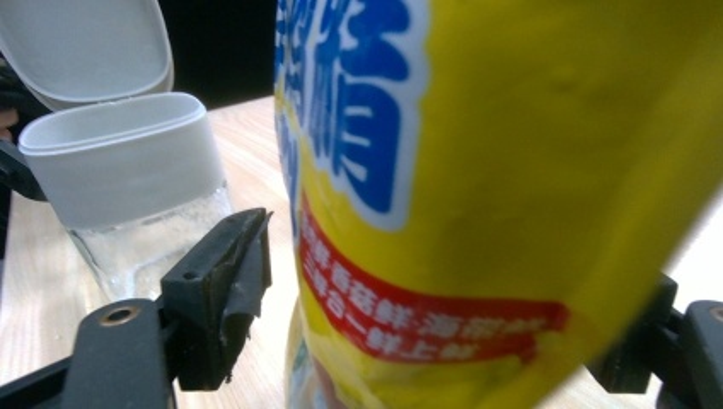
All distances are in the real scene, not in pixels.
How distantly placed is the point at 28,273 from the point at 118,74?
0.504ft

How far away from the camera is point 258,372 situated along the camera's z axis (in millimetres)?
169

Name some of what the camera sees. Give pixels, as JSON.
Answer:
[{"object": "pouch", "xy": [476, 171]}]

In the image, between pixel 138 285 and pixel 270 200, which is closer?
pixel 138 285

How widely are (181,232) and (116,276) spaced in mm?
37

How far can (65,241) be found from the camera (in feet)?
0.919

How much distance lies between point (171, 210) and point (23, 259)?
185mm

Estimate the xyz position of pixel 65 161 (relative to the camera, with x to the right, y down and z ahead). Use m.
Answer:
(-0.114, -0.017, 0.142)

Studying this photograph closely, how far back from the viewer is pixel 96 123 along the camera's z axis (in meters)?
0.192

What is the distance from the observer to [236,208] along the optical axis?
11.89 inches

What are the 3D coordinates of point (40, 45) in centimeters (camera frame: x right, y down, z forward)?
(-16.9, -8.4, 19.4)

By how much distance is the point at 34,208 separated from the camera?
0.330m

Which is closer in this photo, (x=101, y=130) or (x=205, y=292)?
(x=205, y=292)

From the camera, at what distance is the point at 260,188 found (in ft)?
1.083

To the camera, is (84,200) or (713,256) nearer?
(84,200)

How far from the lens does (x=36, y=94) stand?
0.196 metres

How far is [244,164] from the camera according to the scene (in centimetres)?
37.8

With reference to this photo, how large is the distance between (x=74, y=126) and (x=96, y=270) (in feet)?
0.240
